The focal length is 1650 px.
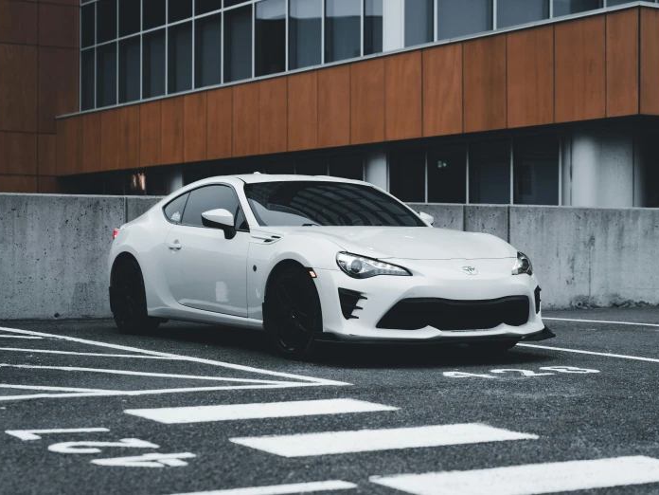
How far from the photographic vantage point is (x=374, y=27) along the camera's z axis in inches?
1323

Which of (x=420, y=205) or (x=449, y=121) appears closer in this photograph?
(x=420, y=205)

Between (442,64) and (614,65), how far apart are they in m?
4.97

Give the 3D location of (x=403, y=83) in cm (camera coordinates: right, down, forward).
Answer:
(144, -317, 3207)

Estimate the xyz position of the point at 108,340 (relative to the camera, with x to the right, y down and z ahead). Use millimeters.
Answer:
(-1918, 809, 14342)

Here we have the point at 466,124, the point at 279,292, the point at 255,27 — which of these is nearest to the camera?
the point at 279,292

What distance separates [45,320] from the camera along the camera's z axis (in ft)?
58.4

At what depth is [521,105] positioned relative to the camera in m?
28.7

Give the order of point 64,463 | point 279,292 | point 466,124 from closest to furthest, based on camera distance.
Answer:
point 64,463 → point 279,292 → point 466,124

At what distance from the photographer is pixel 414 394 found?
31.6 feet

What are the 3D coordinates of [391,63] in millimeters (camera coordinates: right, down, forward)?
(1219, -3620, 32447)

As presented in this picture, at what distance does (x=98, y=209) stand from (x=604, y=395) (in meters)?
9.66

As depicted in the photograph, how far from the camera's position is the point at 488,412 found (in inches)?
341

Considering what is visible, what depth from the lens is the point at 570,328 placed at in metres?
16.6

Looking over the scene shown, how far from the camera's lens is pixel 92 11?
48.9 meters

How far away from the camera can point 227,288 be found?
1296cm

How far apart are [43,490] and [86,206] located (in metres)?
12.3

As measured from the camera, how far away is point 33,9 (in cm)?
4806

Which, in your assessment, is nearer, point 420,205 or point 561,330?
point 561,330

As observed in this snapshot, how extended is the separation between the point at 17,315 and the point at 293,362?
21.2 feet

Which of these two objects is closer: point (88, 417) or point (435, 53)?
point (88, 417)

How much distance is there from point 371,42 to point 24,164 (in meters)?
17.4

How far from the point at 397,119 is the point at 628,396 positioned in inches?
906
